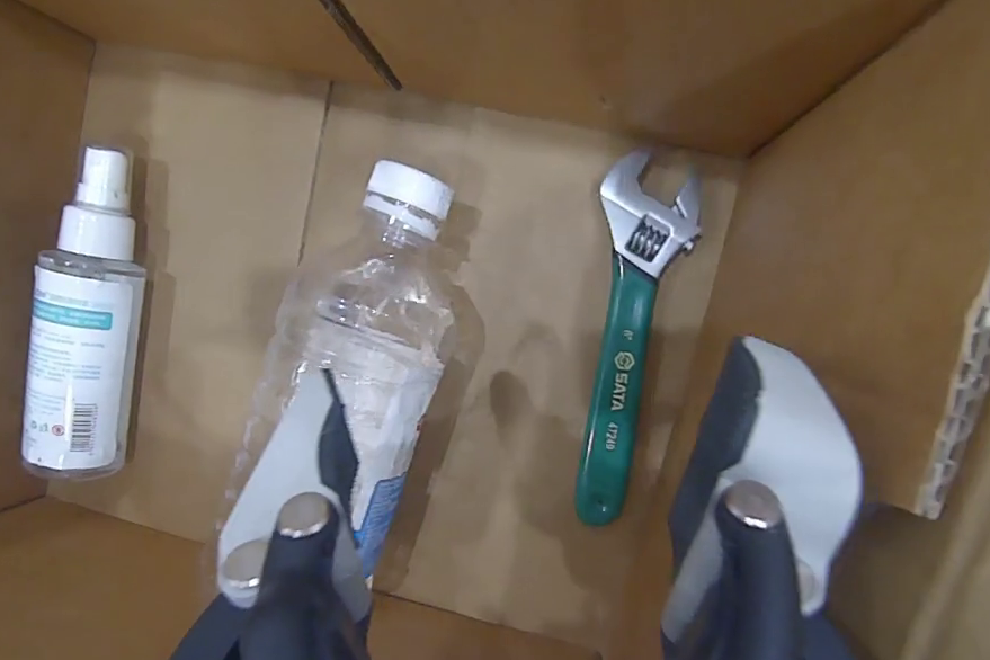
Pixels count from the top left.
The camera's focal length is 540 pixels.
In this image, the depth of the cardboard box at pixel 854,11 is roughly 11cm.
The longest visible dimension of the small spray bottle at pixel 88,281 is 14cm.
